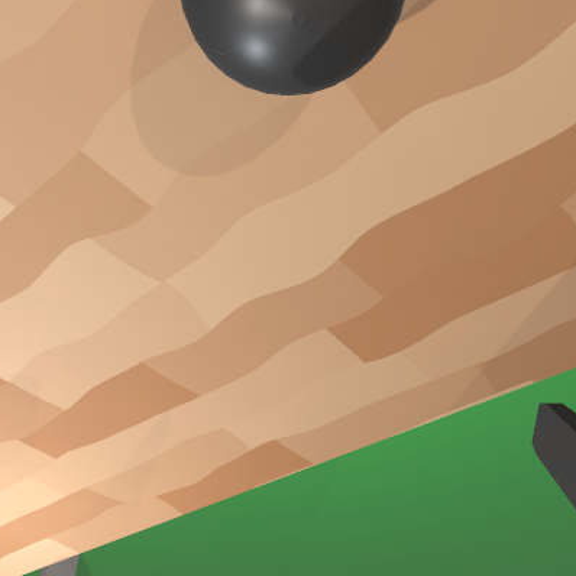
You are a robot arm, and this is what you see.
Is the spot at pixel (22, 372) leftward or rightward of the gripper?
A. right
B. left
B.

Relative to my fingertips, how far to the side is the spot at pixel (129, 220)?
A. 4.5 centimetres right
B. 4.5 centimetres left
B.

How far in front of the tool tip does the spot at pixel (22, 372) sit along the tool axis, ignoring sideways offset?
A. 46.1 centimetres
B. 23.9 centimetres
B.

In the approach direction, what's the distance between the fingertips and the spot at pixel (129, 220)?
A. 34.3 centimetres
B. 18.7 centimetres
B.

